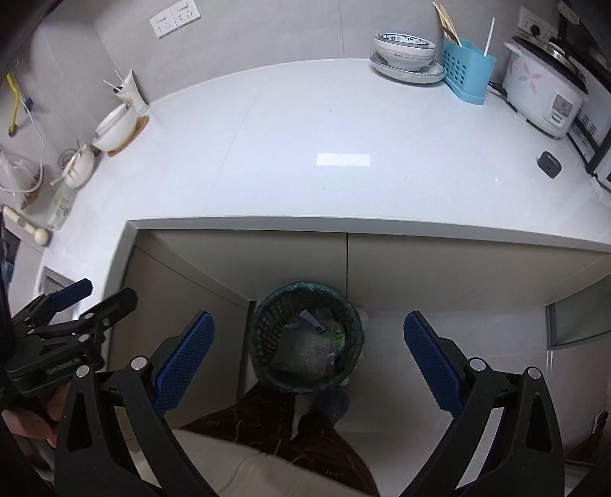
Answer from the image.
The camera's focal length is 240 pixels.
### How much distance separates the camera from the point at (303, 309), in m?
0.729 m

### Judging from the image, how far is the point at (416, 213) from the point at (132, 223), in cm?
49.2 cm

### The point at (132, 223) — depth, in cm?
36.5 cm

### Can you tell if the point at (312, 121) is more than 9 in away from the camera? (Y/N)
Y

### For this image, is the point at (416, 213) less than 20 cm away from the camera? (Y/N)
N

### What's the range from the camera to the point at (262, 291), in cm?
82.0 cm

